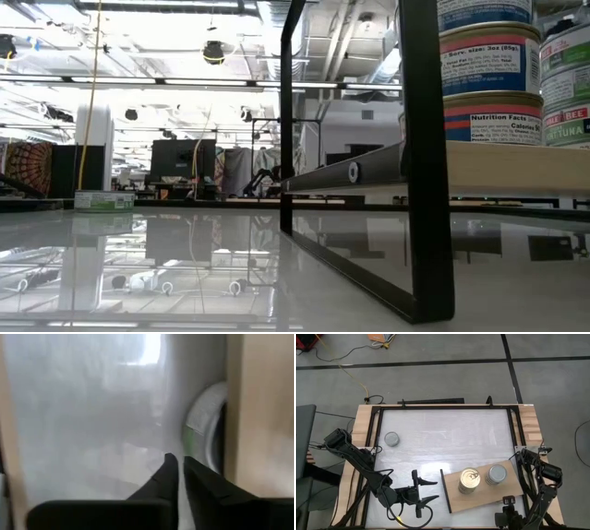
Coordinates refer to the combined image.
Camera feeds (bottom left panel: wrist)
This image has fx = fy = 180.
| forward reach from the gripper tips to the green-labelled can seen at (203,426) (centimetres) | 2.7 |
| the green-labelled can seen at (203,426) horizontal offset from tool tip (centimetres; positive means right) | 1.7 |
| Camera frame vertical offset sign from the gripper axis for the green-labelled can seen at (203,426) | up |
